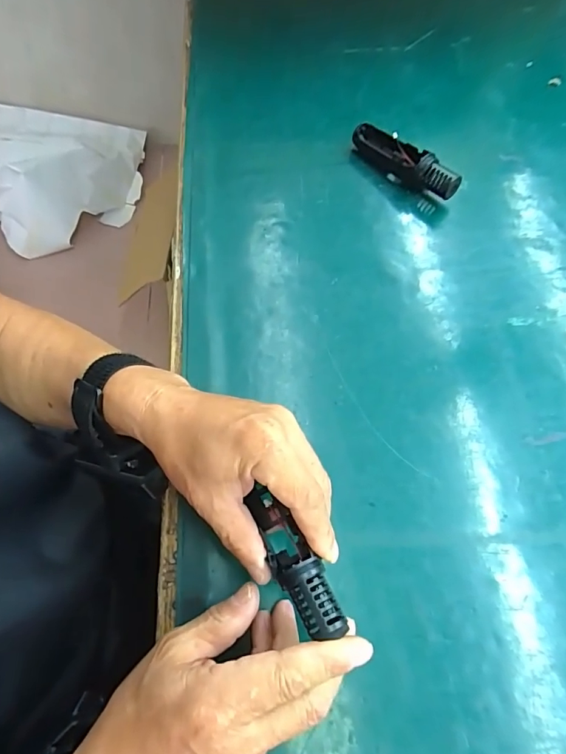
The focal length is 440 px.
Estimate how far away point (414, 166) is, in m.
0.425
